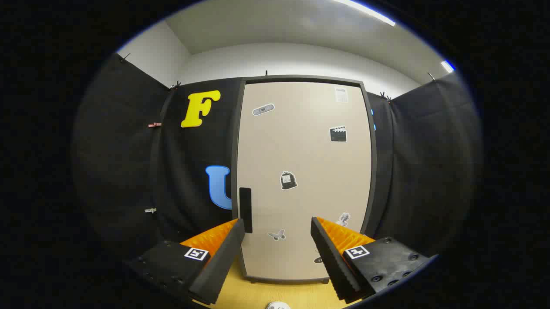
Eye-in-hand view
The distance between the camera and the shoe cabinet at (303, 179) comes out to 13.0 inches.
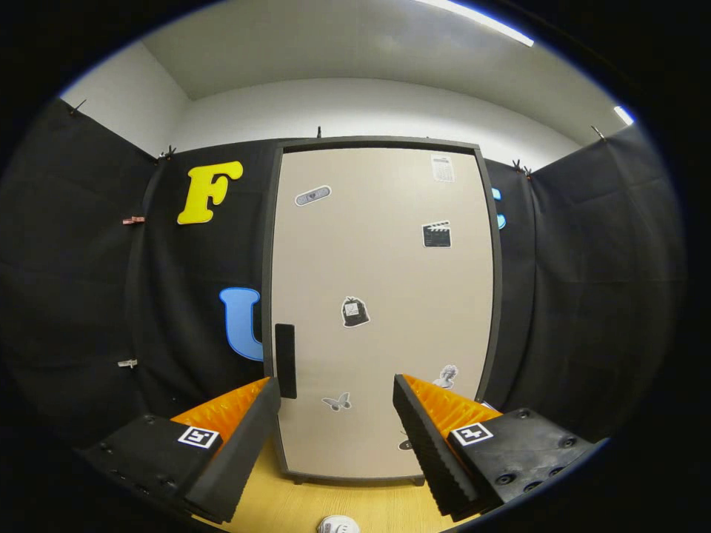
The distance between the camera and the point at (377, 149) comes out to 14.6 inches.
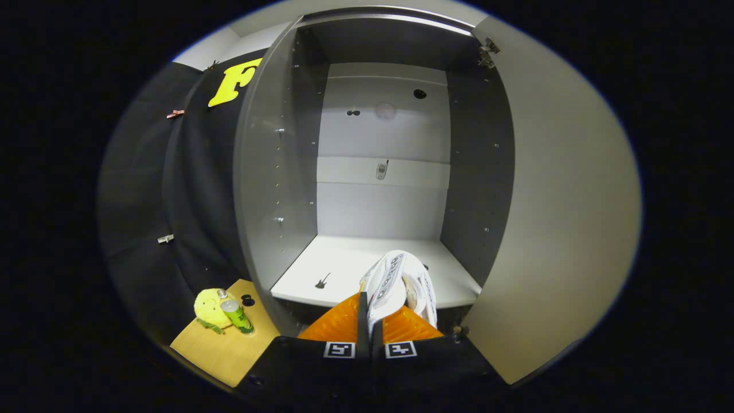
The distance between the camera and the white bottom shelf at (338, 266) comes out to 13.3 inches.
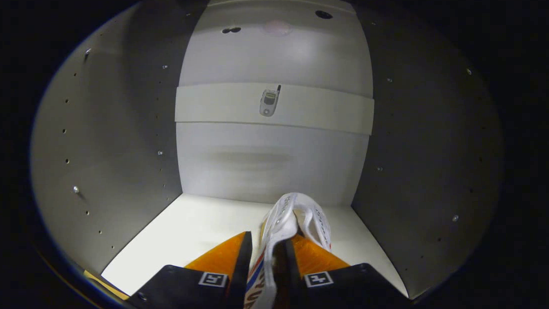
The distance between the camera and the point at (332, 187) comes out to 11.2 inches.
